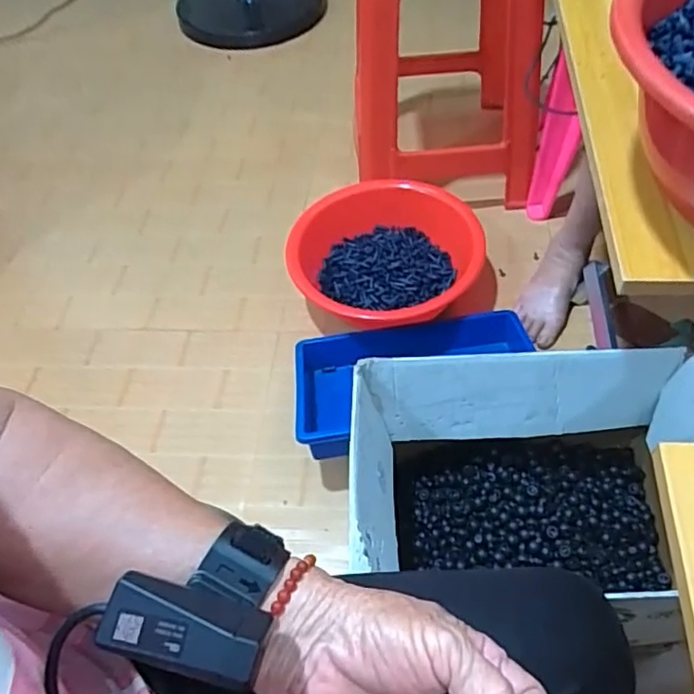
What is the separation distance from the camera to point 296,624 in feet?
0.919

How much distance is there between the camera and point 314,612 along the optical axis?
0.281 metres

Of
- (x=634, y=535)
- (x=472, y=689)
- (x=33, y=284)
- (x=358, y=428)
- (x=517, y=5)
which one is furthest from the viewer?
(x=33, y=284)

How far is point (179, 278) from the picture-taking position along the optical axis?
4.130ft

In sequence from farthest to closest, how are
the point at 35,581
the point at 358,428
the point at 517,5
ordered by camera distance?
the point at 517,5, the point at 358,428, the point at 35,581

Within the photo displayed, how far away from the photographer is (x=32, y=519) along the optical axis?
11.34 inches

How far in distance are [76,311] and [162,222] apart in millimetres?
288

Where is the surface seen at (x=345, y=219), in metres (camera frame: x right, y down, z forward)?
(0.002, -0.238, 1.159)

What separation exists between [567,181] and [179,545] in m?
1.174

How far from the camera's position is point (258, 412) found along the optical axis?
0.986 m

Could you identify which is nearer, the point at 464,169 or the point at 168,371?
the point at 168,371

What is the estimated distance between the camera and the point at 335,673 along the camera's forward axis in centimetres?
26.6

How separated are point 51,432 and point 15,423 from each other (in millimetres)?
16

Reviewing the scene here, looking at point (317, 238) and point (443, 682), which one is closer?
point (443, 682)

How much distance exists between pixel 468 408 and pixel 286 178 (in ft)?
2.929

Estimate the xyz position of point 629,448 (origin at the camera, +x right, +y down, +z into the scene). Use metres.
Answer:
(0.405, 0.146, 0.806)

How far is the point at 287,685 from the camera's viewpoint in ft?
0.898

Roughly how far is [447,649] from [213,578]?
0.116 meters

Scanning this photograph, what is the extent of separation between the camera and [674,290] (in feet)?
1.351

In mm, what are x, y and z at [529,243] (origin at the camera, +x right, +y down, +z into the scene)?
(354, -195, 1130)

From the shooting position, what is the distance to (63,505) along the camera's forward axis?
0.293 meters

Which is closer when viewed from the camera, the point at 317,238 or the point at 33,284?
the point at 317,238

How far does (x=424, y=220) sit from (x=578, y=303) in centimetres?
32.3
